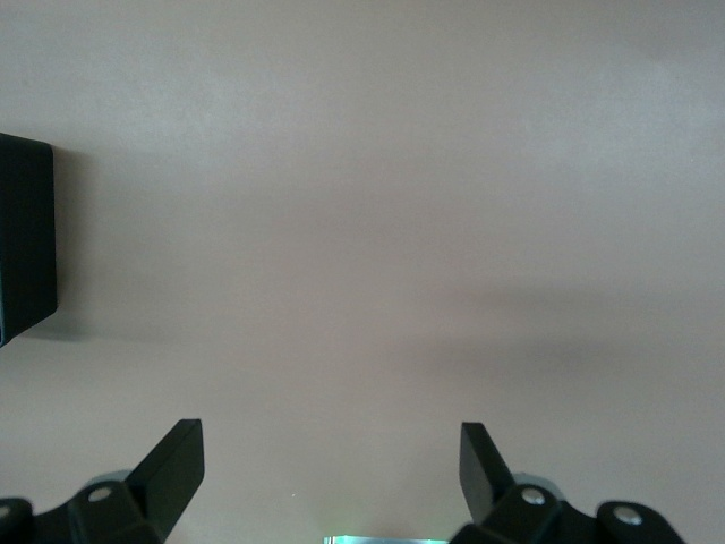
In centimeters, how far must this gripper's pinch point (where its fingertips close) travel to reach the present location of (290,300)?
42.2

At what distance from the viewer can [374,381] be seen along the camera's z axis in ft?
1.974

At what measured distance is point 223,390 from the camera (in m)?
0.601

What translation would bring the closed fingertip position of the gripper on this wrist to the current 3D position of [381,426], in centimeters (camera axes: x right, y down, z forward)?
(3.3, 15.6, 45.3)

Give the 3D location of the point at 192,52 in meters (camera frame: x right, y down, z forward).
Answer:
(-0.204, -0.260, 0.511)

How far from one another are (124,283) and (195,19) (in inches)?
13.20

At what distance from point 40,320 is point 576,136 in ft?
2.290

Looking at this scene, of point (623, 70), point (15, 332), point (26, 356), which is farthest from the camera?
point (26, 356)

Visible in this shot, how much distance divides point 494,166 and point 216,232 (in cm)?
35.9

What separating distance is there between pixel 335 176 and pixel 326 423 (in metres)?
0.338

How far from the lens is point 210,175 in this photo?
0.541 m

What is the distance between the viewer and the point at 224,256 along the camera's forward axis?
1.846ft

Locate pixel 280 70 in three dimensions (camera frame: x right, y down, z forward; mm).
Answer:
(-101, -240, 516)

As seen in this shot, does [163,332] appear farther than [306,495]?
No

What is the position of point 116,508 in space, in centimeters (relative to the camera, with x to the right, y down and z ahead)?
(-6.0, 5.6, 10.4)

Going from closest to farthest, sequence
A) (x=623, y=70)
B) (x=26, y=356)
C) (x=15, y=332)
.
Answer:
(x=15, y=332) → (x=623, y=70) → (x=26, y=356)

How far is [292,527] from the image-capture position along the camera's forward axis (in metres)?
0.650

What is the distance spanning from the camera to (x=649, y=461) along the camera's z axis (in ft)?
2.082

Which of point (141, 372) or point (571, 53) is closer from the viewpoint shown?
point (571, 53)

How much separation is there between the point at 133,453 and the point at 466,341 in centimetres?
49.5

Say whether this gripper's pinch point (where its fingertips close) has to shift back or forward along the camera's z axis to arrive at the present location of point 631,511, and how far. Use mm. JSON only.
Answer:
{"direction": "back", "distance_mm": 70}

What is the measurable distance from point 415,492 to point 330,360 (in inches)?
9.47

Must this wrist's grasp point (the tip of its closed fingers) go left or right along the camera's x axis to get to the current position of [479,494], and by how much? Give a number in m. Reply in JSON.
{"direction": "right", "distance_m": 0.044}

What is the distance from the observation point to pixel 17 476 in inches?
24.43

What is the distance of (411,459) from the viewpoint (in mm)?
628

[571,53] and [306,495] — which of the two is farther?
[306,495]

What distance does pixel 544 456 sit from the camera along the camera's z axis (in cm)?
63.0
